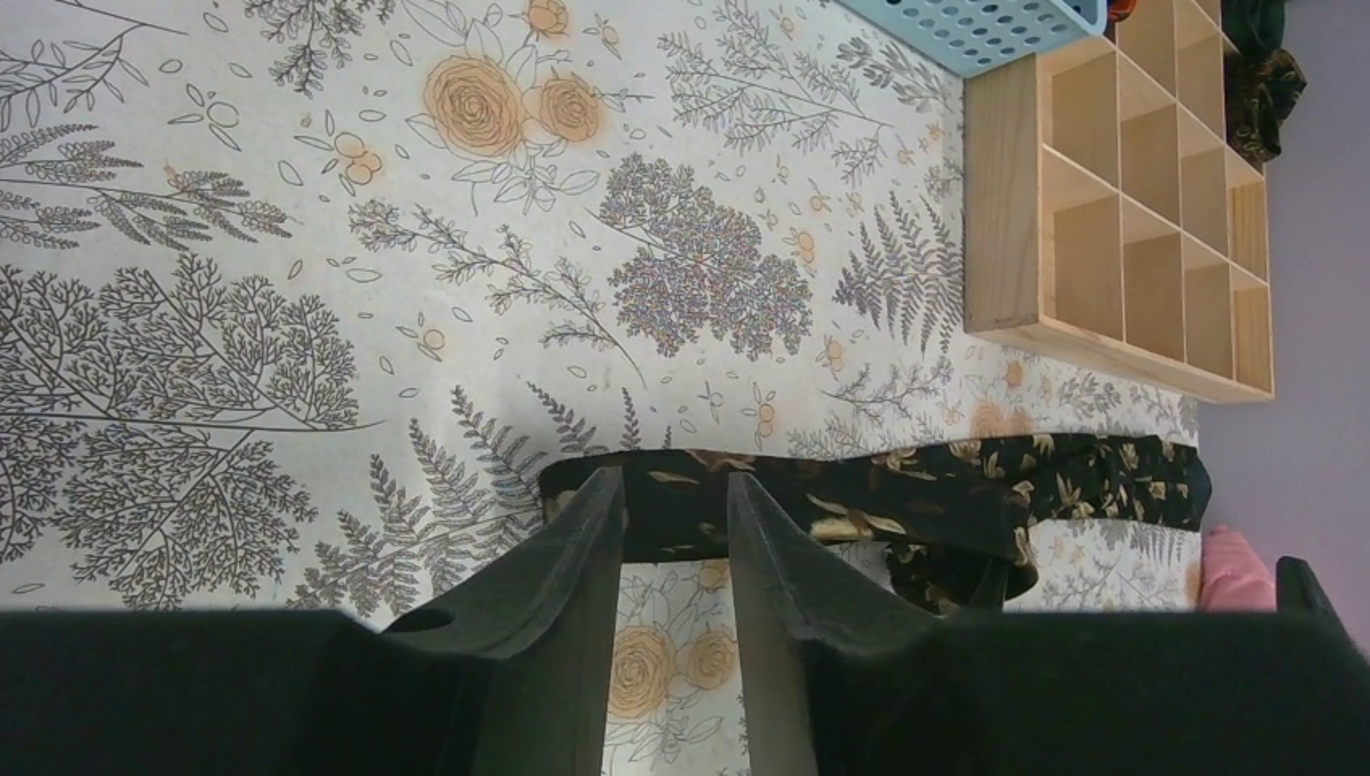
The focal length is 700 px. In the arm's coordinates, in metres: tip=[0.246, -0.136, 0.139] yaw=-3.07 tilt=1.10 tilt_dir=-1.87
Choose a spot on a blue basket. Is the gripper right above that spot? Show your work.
Blue basket: pixel (973, 33)
Going straight down, the gripper lands at: (474, 477)
Gap right in the image ≈ 0.273 m
Gap up in the image ≈ 0.262 m
Image right, in the arm's axes = (cos(yaw), sin(yaw)) = (cos(-3.07), sin(-3.07)) = (-0.997, -0.072)
Image up, in the arm's axes = (-sin(yaw), cos(yaw)) = (0.072, -0.997)
Move = gap right * image right + gap up * image up = 0.273 * (-0.997, -0.072) + 0.262 * (0.072, -0.997) = (-0.253, -0.281) m
Target = tip + move = (0.246, -0.136) + (-0.253, -0.281) = (-0.007, -0.417) m
Length of the move = sqrt((-0.253)^2 + (-0.281)^2) = 0.378 m
Lined up (within 0.02 m)? 0.378 >= 0.02, so no
